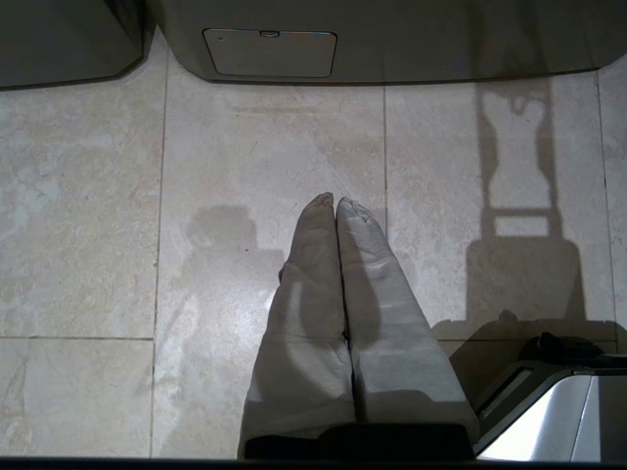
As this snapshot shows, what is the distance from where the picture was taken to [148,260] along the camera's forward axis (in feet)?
2.041

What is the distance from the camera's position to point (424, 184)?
65.2cm

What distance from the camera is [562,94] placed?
2.214 ft

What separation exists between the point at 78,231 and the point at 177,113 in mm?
229

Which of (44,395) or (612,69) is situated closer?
(44,395)

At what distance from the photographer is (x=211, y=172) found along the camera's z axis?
0.640m

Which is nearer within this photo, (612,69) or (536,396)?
(536,396)

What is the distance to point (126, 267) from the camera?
62.0 cm

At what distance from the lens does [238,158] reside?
25.36 inches

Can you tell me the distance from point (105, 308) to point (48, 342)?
0.096 meters

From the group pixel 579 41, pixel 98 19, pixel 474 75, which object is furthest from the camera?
pixel 474 75

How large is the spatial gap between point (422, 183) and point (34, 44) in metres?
0.551

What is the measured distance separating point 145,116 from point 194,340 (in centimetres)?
34.3

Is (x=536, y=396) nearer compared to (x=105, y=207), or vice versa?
(x=536, y=396)

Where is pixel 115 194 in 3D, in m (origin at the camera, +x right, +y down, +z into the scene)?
(-0.294, -0.060, 0.629)

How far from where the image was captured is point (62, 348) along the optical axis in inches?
23.89

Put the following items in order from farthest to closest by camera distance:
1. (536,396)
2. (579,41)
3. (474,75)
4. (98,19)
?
(474,75), (579,41), (98,19), (536,396)

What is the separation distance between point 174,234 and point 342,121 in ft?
0.993

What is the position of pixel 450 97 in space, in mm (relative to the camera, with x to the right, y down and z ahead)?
(208, -210, 667)

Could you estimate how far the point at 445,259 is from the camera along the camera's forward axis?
64.1 centimetres

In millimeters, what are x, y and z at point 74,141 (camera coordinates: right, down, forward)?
(-359, -140, 632)

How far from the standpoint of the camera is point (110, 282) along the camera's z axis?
24.28 inches

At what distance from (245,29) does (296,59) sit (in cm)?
8.9
